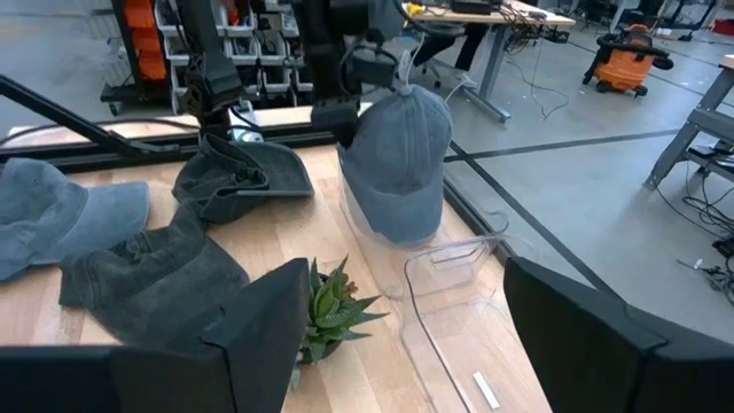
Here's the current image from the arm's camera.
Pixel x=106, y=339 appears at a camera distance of forty centimetres.
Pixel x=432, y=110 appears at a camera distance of forty-two centimetres.
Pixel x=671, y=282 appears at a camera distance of one hundred seventy-nine centimetres.
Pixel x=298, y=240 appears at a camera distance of fifty-five centimetres.
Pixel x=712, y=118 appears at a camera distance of two hundred one centimetres.
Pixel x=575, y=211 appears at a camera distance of two hundred eighteen centimetres.
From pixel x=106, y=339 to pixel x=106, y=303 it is four centimetres.
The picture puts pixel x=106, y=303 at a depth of forty-one centimetres.
